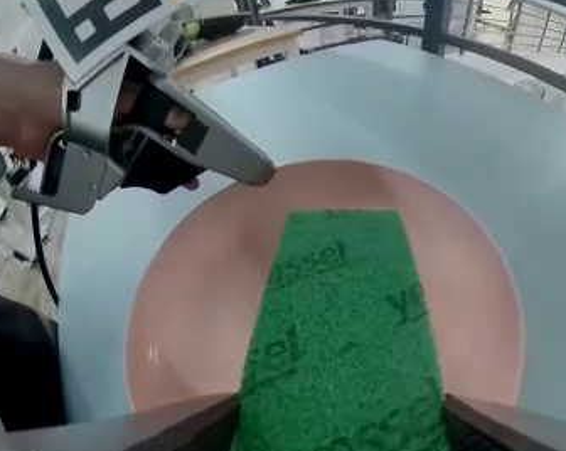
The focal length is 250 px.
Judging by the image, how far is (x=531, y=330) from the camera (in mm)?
121

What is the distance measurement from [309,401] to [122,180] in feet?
0.600

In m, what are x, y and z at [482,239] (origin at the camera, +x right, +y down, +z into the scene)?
(0.133, 0.005, 0.138)

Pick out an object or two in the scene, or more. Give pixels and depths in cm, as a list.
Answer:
- scrubber (342,360): 9.1 cm

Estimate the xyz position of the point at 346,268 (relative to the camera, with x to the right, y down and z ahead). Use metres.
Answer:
(0.030, 0.020, 0.119)

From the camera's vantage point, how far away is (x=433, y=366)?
80mm

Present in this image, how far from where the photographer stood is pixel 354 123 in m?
0.341

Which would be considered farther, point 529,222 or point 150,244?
point 150,244

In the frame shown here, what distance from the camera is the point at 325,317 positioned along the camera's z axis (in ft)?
0.343

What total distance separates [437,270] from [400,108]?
0.292 metres

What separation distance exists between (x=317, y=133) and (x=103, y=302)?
325 mm

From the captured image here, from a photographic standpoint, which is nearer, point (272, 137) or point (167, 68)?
point (167, 68)

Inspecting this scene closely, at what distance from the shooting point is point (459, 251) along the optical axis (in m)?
0.149

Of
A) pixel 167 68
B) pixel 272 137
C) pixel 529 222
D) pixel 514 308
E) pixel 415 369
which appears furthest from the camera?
pixel 272 137

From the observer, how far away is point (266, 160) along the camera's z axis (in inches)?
7.82

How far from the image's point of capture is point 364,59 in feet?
1.708

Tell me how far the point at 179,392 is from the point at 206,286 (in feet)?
0.261

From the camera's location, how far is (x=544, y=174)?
0.686ft
